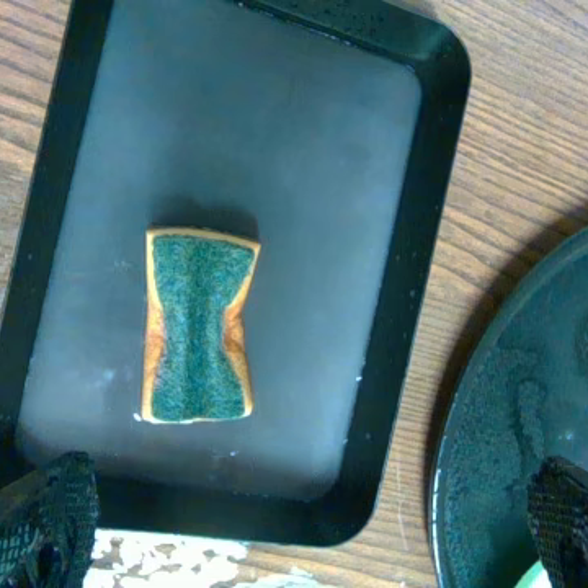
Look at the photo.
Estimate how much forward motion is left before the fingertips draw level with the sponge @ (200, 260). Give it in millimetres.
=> The sponge @ (200, 260): 159 mm.
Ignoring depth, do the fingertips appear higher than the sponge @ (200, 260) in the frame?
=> No.
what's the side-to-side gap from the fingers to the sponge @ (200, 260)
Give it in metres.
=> Close to 0.054 m to the left.
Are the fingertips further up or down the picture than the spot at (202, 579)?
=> In the picture, the fingertips appear further up.
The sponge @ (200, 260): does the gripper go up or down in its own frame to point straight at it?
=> Move the gripper down.
